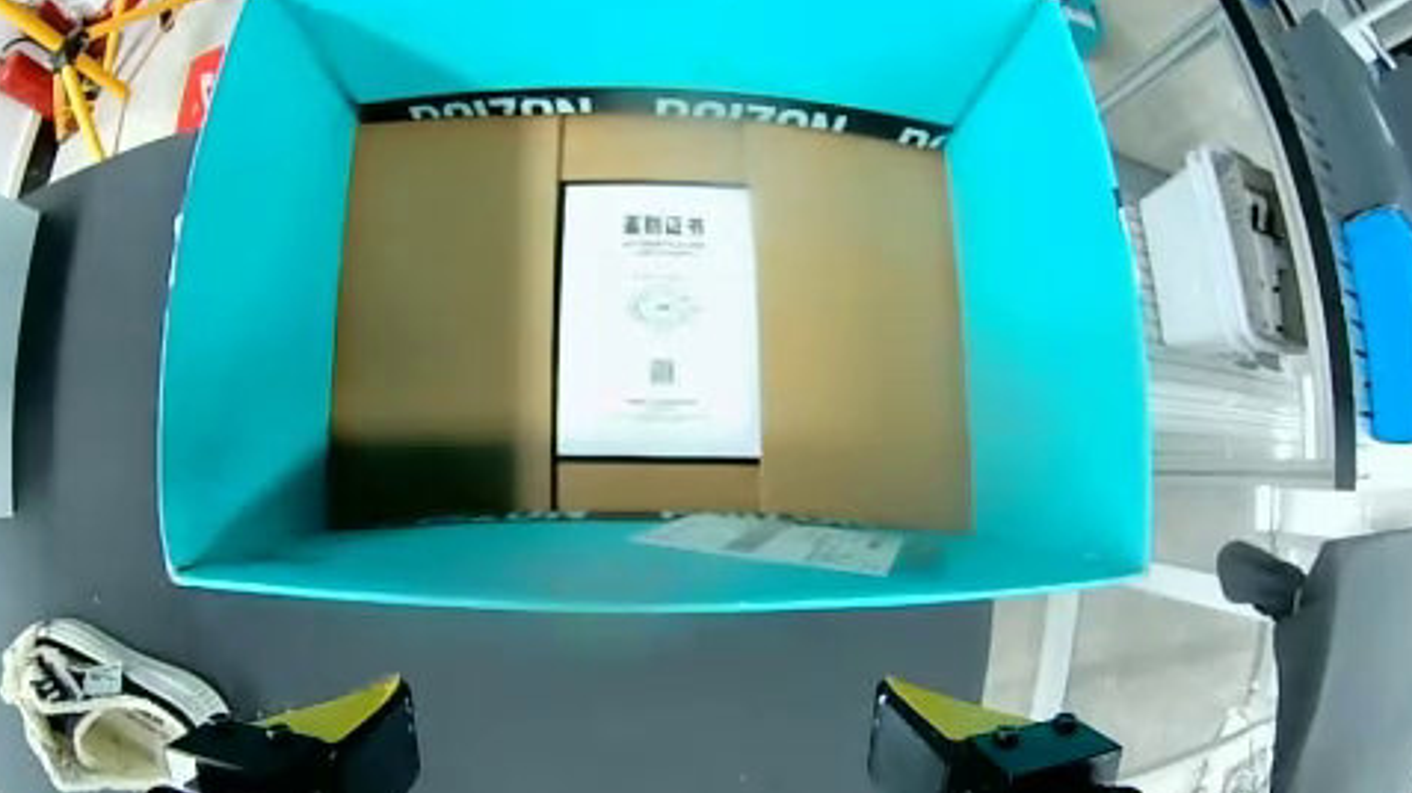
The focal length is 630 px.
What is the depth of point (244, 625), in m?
0.348
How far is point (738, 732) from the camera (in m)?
0.352
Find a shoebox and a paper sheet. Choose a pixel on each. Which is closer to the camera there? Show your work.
Shoebox: at (247, 276), depth: about 24.1 cm
Paper sheet: at (655, 321), depth: about 34.8 cm
Comparison: 24.1 < 34.8
Answer: shoebox
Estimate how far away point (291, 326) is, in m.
0.289
